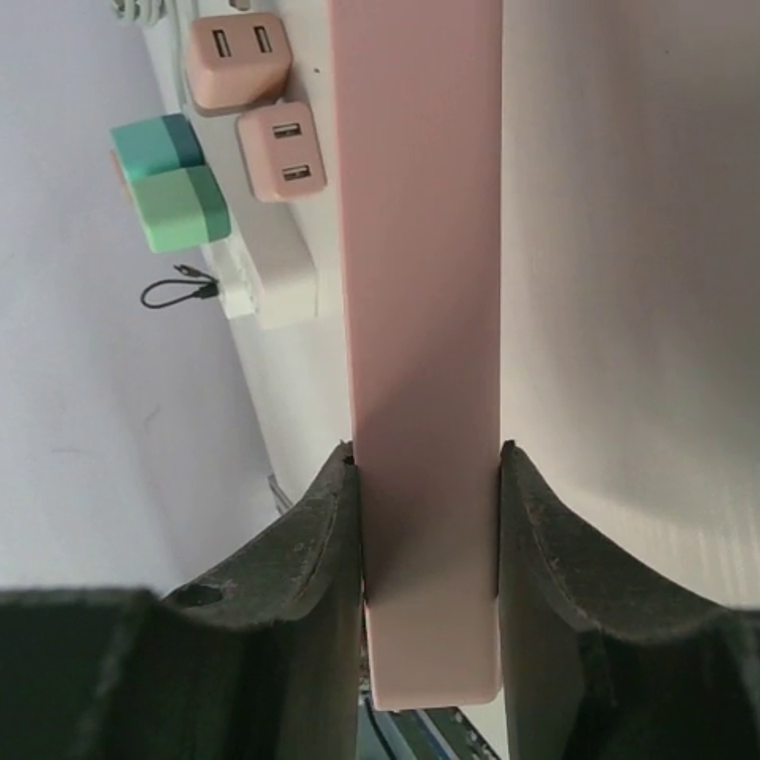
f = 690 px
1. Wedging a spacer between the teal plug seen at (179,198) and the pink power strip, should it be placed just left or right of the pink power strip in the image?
Left.
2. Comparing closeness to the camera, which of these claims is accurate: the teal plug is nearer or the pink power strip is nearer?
The pink power strip is nearer.
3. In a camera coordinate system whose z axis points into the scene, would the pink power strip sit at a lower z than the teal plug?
Yes.
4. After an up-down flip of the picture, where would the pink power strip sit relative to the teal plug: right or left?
Right.
